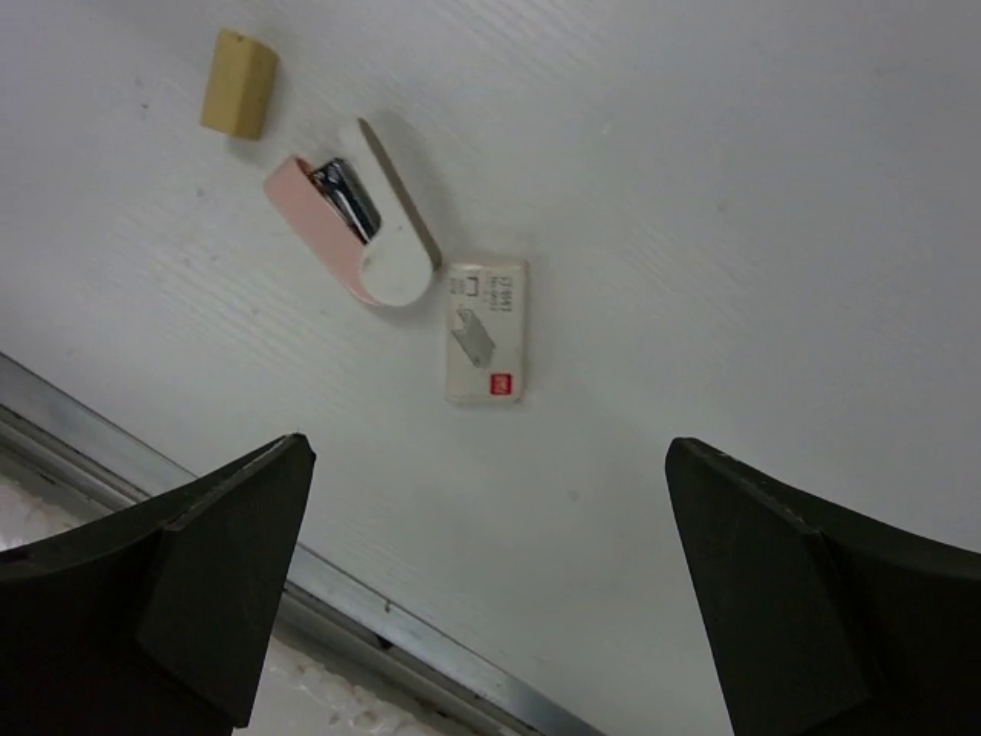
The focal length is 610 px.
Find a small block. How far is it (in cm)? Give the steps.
Pixel: (242, 65)
Edge pixels: (230, 133), (249, 39)
Span in the image = √((249 − 230)² + (133 − 39)²) = 96 px
Actual span ≈ 3.1 cm
Distance from the camera = focal length × actual span / span in the image = 610 × 3.1 / 96 = 19.7 cm
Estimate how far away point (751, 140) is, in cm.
21.6
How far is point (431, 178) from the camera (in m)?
0.223
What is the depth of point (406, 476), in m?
0.256
